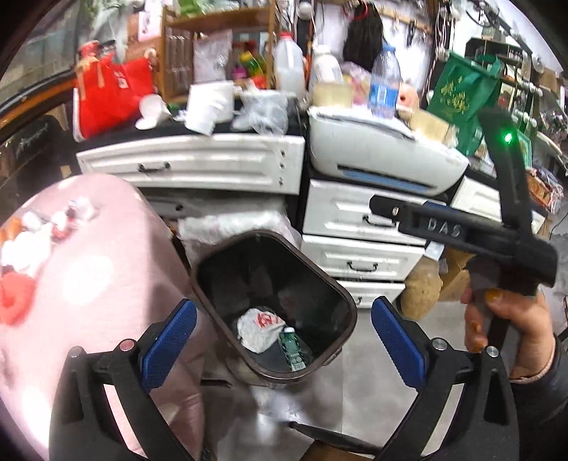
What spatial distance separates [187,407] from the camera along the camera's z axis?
0.149 metres

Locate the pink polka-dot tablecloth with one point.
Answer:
[89, 266]

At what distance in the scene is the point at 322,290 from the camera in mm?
413

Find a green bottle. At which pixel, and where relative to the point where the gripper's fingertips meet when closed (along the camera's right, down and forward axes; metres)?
(293, 349), offset (0.023, 0.260, 0.393)

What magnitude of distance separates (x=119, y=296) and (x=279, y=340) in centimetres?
48.6

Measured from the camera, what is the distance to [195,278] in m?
0.369

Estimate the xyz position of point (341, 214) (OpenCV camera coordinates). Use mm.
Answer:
(156, -65, 582)

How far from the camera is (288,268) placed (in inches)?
18.73

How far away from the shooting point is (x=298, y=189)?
533mm

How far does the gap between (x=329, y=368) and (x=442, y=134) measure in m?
0.867

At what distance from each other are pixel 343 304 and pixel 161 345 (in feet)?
1.141

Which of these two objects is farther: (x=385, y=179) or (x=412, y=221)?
(x=385, y=179)

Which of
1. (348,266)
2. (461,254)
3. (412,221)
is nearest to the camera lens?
(412,221)

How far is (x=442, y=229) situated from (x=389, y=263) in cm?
64.6

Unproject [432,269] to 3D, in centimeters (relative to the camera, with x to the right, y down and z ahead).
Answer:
(65.7, 13.9, 80.0)

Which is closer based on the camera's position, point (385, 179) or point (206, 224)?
point (385, 179)

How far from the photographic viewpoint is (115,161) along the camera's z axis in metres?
0.484

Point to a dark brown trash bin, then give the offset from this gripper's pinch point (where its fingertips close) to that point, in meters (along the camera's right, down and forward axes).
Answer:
(350, 312), offset (0.112, 0.092, 0.215)

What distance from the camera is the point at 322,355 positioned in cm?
28.5

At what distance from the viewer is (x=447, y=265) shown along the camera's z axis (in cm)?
86.8
